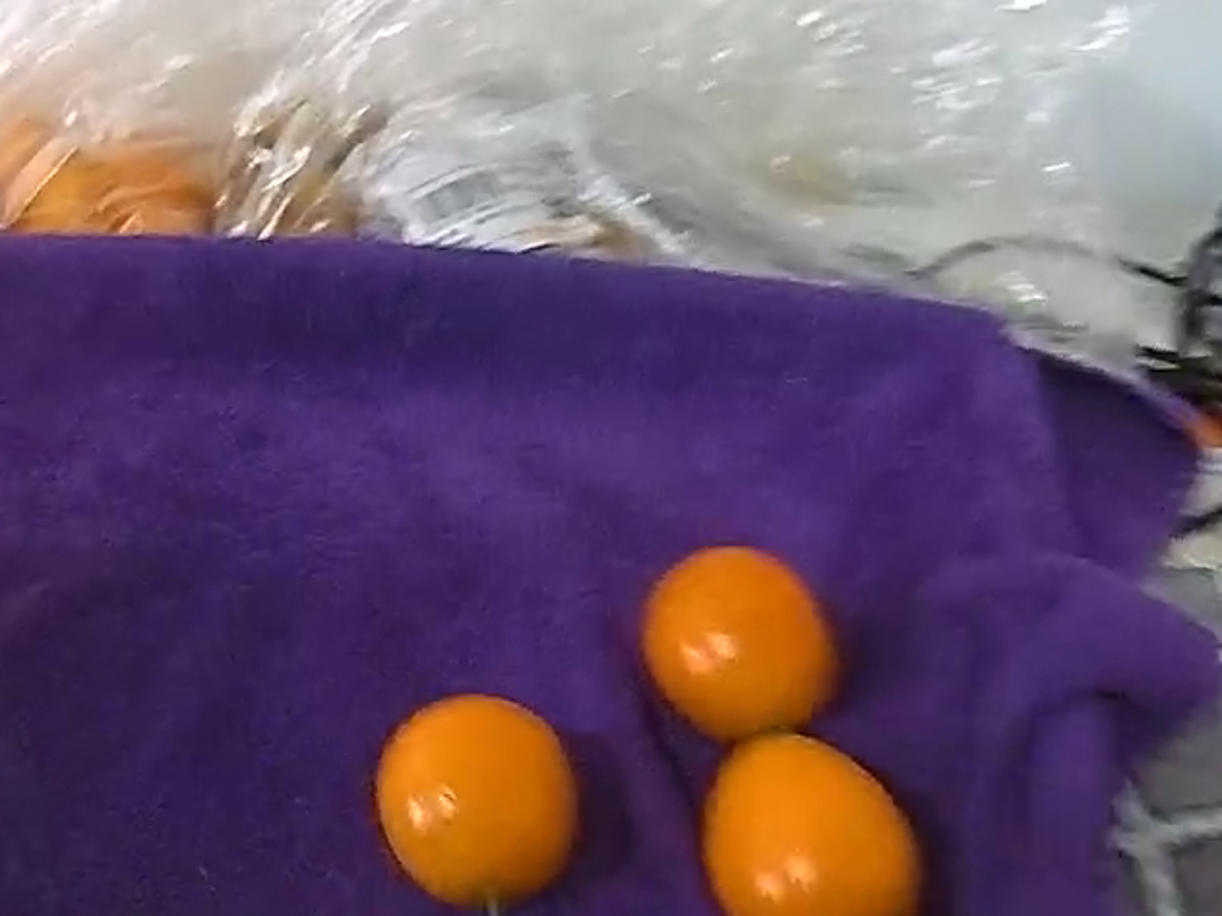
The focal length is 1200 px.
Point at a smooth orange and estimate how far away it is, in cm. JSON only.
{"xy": [806, 841], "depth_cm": 16.9}
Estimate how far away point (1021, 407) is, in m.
0.234
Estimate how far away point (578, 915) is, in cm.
18.5
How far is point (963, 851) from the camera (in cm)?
18.4
